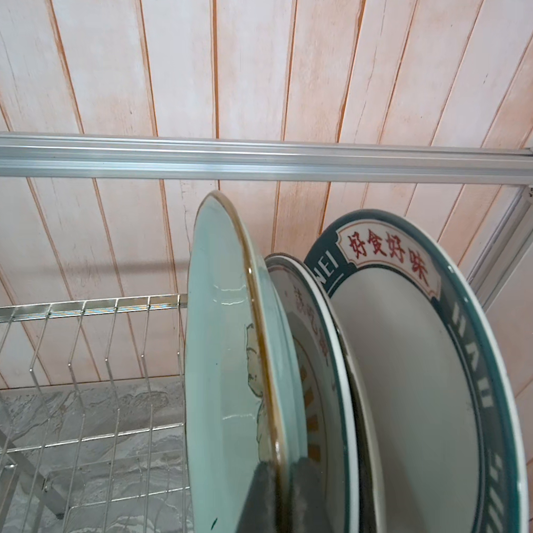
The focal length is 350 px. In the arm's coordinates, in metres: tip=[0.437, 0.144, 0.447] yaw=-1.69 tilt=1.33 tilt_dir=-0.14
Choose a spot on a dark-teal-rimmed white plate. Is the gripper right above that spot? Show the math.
Dark-teal-rimmed white plate: at (412, 320)
Where the gripper would land: (276, 480)
Error right in the picture ≈ 0.063 m
Error up in the picture ≈ 0.071 m
Picture right, in the arm's axes = (cos(yaw), sin(yaw)) = (cos(-1.69), sin(-1.69)) = (-0.119, -0.993)
Picture up, in the arm's axes = (-sin(yaw), cos(yaw)) = (0.993, -0.119)
Move = error right × picture right + error up × picture up = 0.063 × (-0.119, -0.993) + 0.071 × (0.993, -0.119) = (0.063, -0.071) m
New position = tip + move = (0.437, 0.144) + (0.063, -0.071) = (0.500, 0.073) m
Length of the move = √(0.063² + (-0.071)²) = 0.095 m
Lined up (within 0.02 m)? 0.095 ≥ 0.02, so no
